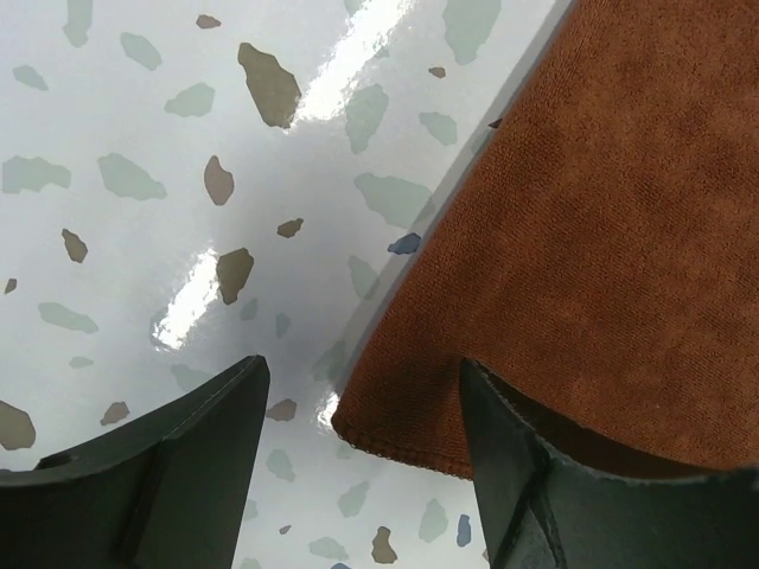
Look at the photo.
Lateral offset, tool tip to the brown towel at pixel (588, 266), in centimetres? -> Right by 7.8 cm
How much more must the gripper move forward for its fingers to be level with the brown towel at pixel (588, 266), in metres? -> 0.031 m
